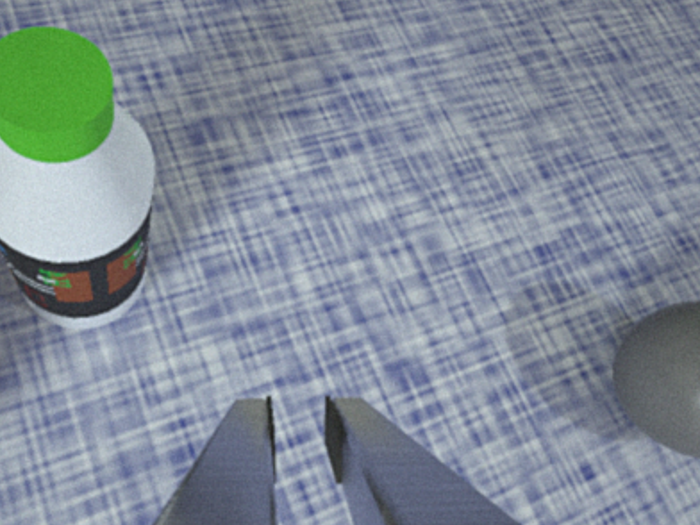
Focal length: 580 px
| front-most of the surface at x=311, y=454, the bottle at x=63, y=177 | bottle at x=63, y=177 |
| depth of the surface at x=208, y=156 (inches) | 10.7 |
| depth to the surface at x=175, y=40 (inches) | 11.5 |
